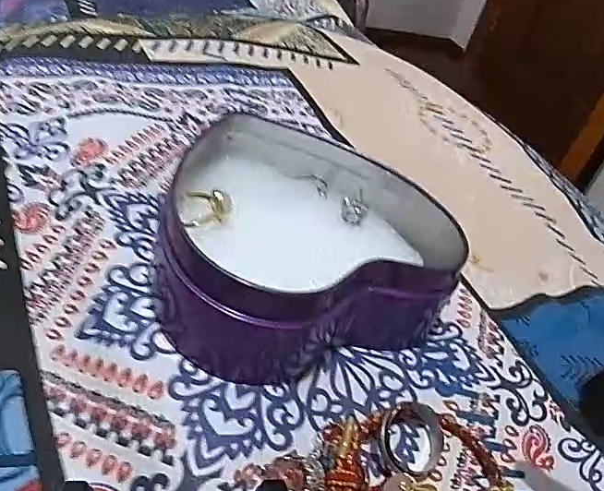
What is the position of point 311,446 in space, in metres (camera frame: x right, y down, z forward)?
(0.004, 0.054, 0.147)

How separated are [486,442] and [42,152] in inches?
7.68

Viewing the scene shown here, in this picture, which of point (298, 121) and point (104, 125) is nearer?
point (104, 125)

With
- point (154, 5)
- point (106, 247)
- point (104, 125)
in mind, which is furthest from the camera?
point (154, 5)

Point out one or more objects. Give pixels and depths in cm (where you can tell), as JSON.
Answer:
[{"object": "gold ring", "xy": [215, 205]}, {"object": "purple heart-shaped tin", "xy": [306, 324], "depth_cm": 14.4}]

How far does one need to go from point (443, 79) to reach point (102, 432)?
2.098 m

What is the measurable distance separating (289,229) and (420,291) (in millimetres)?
46

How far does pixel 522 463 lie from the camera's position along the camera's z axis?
16.0 cm

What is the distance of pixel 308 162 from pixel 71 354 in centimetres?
11.3

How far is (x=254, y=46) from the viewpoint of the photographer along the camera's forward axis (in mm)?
346

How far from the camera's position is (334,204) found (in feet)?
0.669

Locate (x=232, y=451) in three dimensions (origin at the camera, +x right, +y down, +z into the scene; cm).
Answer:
(-1.7, 5.3, 13.8)

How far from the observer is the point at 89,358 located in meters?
0.153

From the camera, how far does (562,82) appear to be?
1784mm

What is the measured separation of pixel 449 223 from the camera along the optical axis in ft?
0.636

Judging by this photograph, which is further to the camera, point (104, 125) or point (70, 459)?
point (104, 125)

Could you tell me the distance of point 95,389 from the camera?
147mm

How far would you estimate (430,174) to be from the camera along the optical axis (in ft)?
0.991
